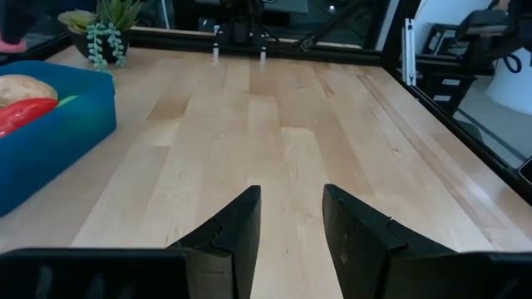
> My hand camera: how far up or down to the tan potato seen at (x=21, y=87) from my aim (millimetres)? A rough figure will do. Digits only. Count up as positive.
25
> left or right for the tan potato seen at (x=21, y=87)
left
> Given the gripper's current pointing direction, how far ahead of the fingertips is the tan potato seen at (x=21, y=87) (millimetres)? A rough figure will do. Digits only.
178
